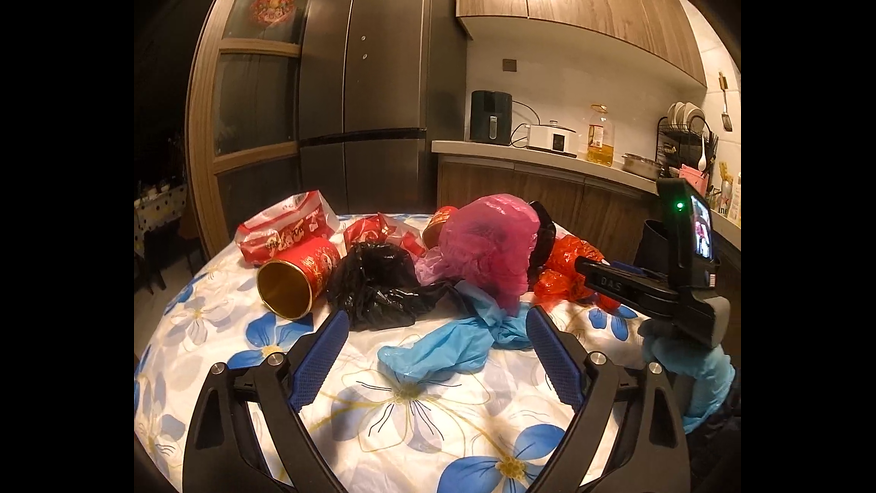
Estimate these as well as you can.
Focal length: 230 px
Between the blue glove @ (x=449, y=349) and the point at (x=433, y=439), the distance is 0.068 metres.
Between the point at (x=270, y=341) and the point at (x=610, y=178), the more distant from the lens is the point at (x=610, y=178).
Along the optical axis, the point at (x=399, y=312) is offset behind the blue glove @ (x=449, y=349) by 0.038 metres.
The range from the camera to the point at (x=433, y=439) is 0.113 metres.
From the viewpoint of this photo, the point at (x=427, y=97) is 0.778 metres away.
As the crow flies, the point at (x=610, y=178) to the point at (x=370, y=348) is 0.965 metres.
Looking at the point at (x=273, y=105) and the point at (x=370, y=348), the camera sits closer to the point at (x=370, y=348).
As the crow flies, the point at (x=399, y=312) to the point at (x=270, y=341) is 0.127 metres.
